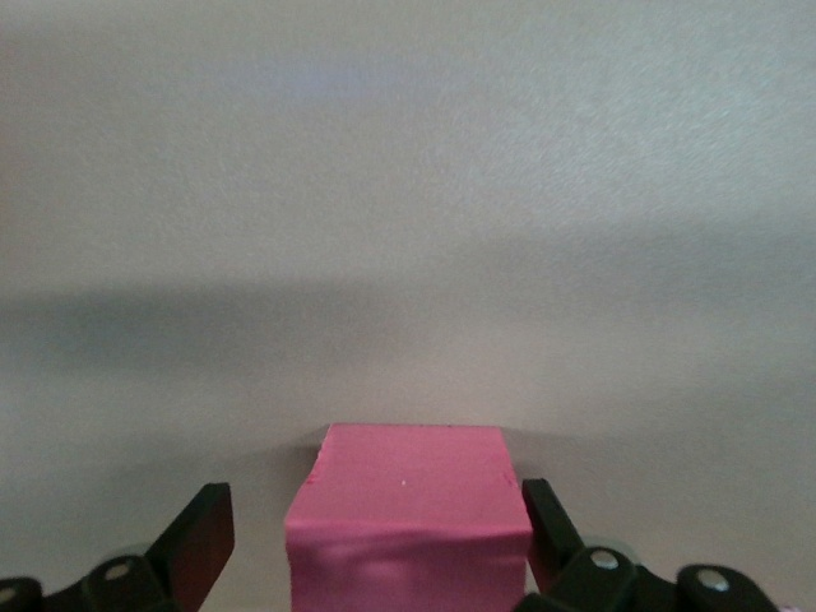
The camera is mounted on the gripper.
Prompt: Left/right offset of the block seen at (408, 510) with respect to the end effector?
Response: My estimate is 0.010 m to the right.

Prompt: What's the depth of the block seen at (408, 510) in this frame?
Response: About 0.123 m from the camera.

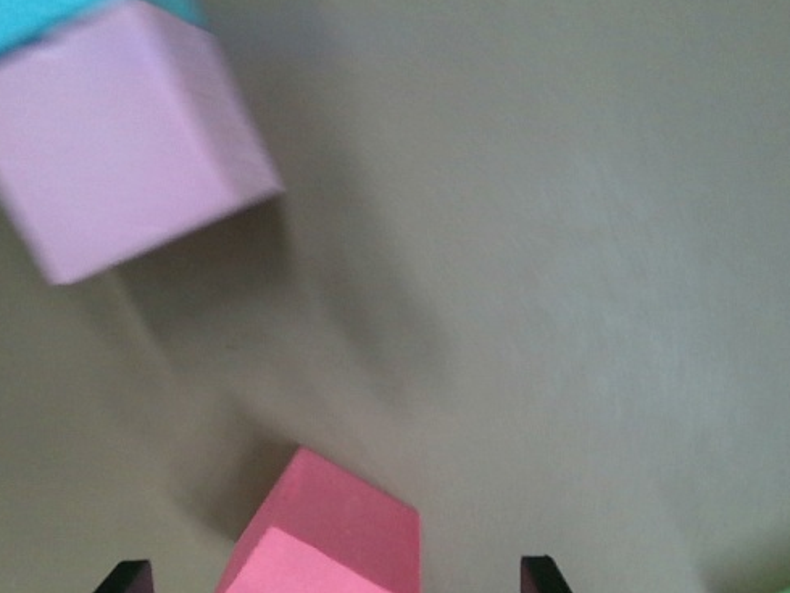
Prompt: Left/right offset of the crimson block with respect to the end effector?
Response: My estimate is 0.011 m to the left.

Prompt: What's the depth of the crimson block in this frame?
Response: About 0.199 m from the camera.

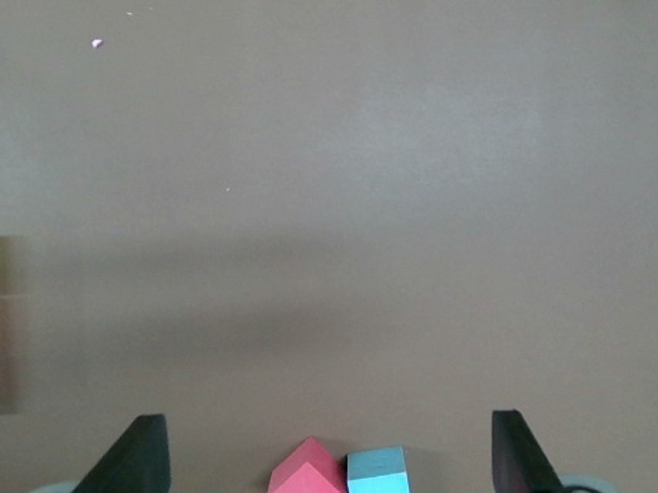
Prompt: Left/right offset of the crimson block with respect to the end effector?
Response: My estimate is 0.048 m to the left.

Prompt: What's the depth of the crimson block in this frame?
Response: About 0.553 m from the camera.

